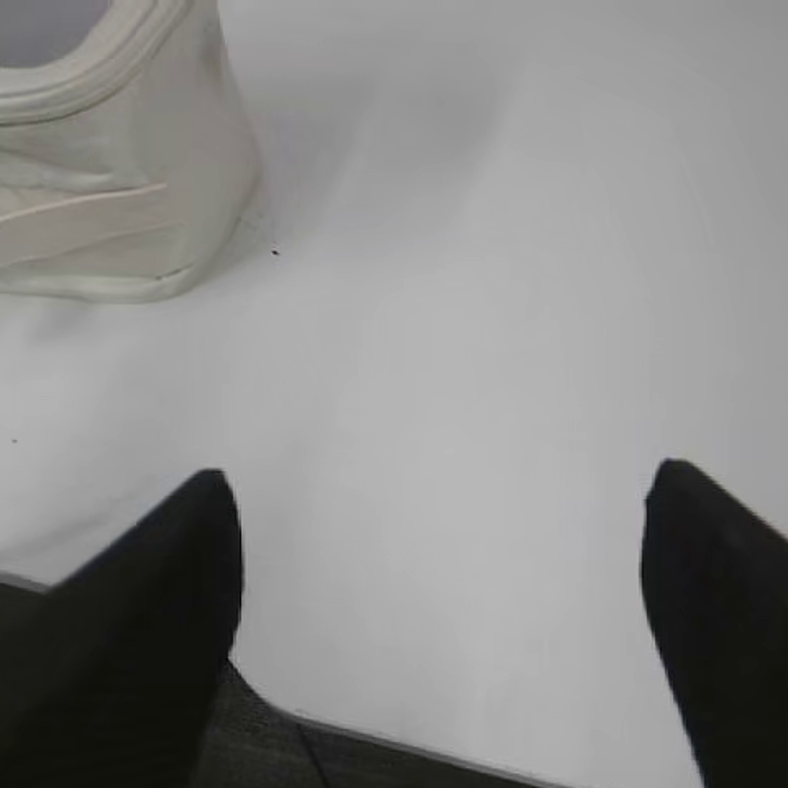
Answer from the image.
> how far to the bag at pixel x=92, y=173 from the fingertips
28 centimetres, roughly.
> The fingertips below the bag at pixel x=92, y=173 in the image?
Yes.
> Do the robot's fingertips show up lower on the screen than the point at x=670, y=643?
No.
